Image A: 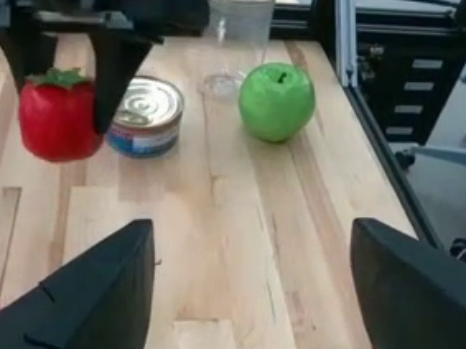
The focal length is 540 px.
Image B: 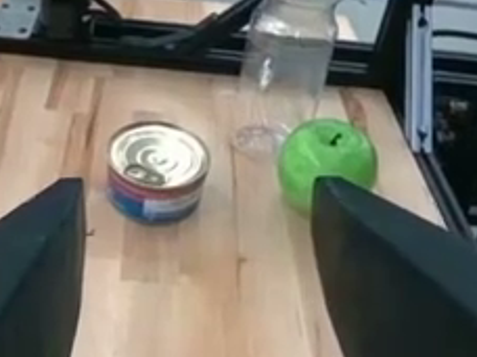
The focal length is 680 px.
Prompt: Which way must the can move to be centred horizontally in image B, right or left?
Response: right

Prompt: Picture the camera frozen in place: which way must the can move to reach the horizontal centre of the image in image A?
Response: right

